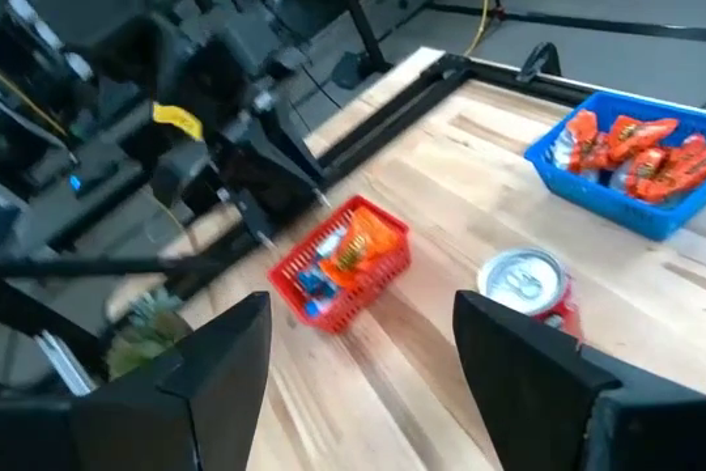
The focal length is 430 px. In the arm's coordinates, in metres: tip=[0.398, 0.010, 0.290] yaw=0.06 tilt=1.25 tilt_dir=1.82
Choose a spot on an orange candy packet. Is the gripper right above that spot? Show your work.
Orange candy packet: pixel (370, 240)
Where the gripper would land: below the image
Error right in the image ≈ -0.085 m
Error up in the image ≈ 0.280 m
Image right, in the arm's axes = (cos(yaw), sin(yaw)) = (cos(0.06), sin(0.06)) = (0.998, 0.060)
Image up, in the arm's axes = (-sin(yaw), cos(yaw)) = (-0.060, 0.998)
Move = error right × image right + error up × image up = -0.085 × (0.998, 0.060) + 0.280 × (-0.060, 0.998) = (-0.102, 0.274) m
Target = tip + move = (0.398, 0.010) + (-0.102, 0.274) = (0.296, 0.284) m
Distance to move = √((-0.102)² + 0.274²) = 0.292 m
Lined up (within 0.02 m)? 0.292 ≥ 0.02, so no
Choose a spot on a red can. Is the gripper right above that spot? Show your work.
Red can: pixel (524, 280)
Where the gripper would land: below the image
Error right in the image ≈ 0.042 m
Error up in the image ≈ 0.123 m
Image right, in the arm's axes = (cos(yaw), sin(yaw)) = (cos(0.06), sin(0.06)) = (0.998, 0.060)
Image up, in the arm's axes = (-sin(yaw), cos(yaw)) = (-0.060, 0.998)
Move = error right × image right + error up × image up = 0.042 × (0.998, 0.060) + 0.123 × (-0.060, 0.998) = (0.035, 0.125) m
Target = tip + move = (0.398, 0.010) + (0.035, 0.125) = (0.433, 0.135) m
Distance to move = √(0.035² + 0.125²) = 0.130 m
Lined up (within 0.02 m)? 0.130 ≥ 0.02, so no
